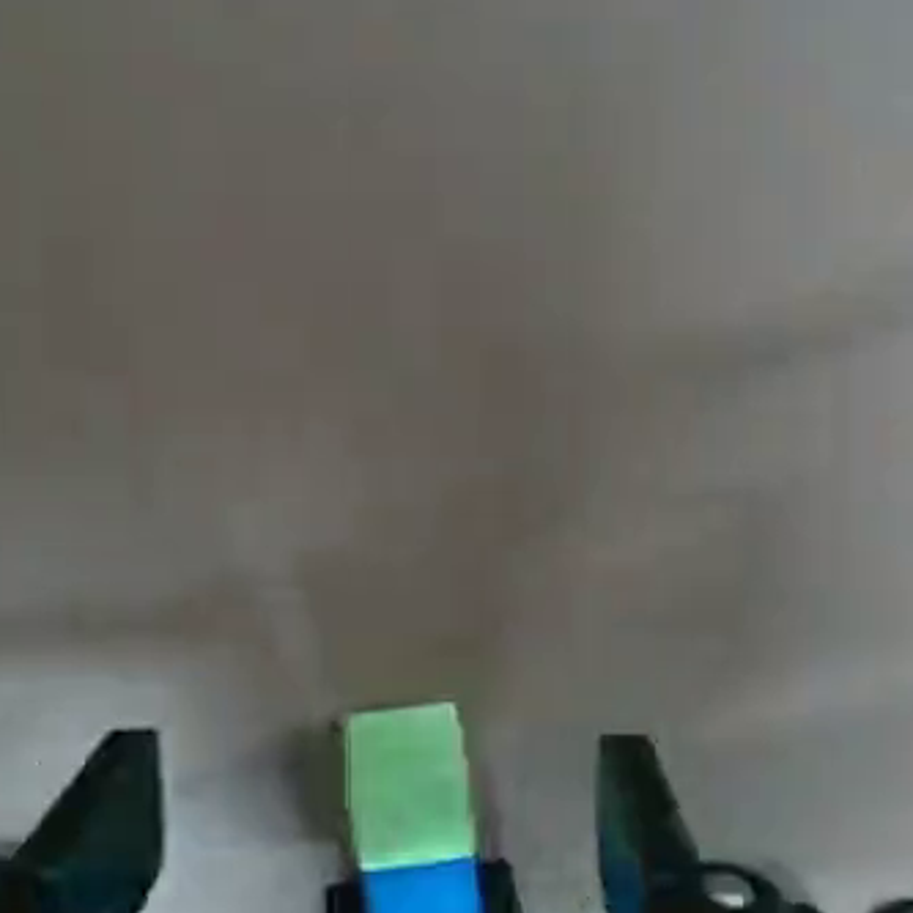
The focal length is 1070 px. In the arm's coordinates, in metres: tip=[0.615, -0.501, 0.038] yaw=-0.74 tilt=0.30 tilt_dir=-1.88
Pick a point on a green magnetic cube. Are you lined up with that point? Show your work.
Green magnetic cube: at (404, 782)
Spot straight below the gripper: (370, 636)
Error right in the picture ≈ 0.004 m
Error up in the picture ≈ -0.019 m
Picture right, in the arm's axes = (cos(yaw), sin(yaw)) = (cos(-0.74), sin(-0.74)) = (0.738, -0.674)
Picture up, in the arm's axes = (-sin(yaw), cos(yaw)) = (0.674, 0.738)
Move = error right · picture right + error up · picture up = 0.004 · (0.738, -0.674) + (-0.019) · (0.674, 0.738) = (-0.010, -0.017) m
Goal = tip + move = (0.615, -0.501) + (-0.010, -0.017) = (0.605, -0.518) m
Distance to move = √((-0.010)² + (-0.017)²) = 0.01972 m
Lined up (within 0.02 m)? 0.01972 < 0.02, so yes
